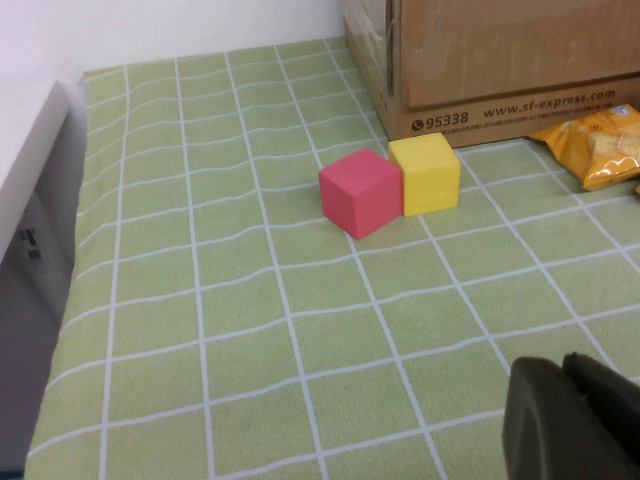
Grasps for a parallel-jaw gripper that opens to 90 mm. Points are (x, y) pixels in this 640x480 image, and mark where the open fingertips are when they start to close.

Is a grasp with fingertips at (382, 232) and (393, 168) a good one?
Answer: No

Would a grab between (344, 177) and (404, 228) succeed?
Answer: Yes

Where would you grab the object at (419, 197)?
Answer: [[310, 185], [371, 253]]

